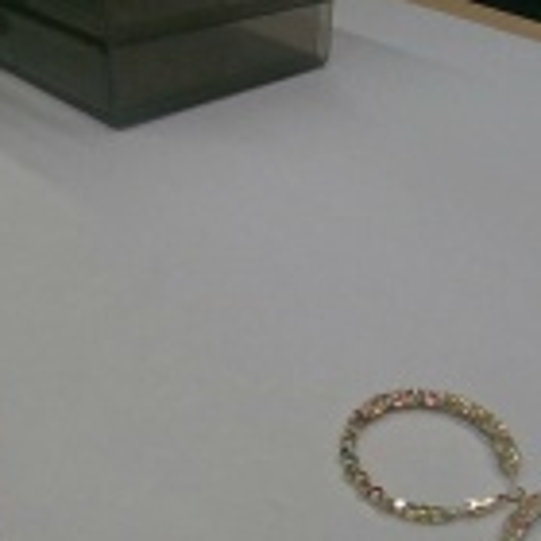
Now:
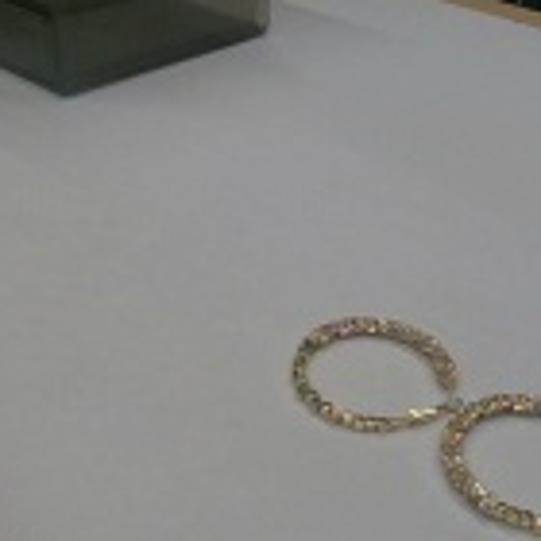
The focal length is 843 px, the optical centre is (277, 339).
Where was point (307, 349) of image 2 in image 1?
[357, 422]
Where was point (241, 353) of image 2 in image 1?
[287, 424]
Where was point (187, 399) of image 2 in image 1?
[227, 475]
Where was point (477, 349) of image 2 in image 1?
[540, 431]
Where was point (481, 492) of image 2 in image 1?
out of view
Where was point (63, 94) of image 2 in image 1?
[116, 127]
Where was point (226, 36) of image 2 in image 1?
[285, 67]
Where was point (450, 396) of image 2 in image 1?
[511, 484]
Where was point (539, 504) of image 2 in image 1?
out of view
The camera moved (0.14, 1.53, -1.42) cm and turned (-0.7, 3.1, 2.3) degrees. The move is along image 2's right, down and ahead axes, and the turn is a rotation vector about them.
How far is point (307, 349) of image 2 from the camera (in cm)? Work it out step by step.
Same point in image 1: (357, 422)
Lens distortion: small
With the camera's turn undone = (357, 422) rotated by (0.7, -3.1, -2.3) degrees = (314, 409)
Disparity in y = 409 - 349 = 60 px
Pixels from centre = 409 - 339 = 70 px
Depth = (focal length * move down - pixels from centre * move ahead) / disparity = (843 * 1.53 - 70 * (-1.42)) / 60 = (1289.79 - (-99.4)) / 60 = 1389.19 / 60 = 23.2 cm
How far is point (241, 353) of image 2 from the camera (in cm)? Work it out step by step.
Same point in image 1: (287, 424)
Lens distortion: small
With the camera's turn undone = (287, 424) rotated by (0.7, -3.1, -2.3) degrees = (245, 414)
Disparity in y = 414 - 353 = 61 px
Pixels from centre = 414 - 339 = 75 px
Depth = (focal length * move down - pixels from centre * move ahead) / disparity = (843 * 1.53 - 75 * (-1.42)) / 61 = (1289.79 - (-106.5)) / 61 = 1396.29 / 61 = 22.9 cm
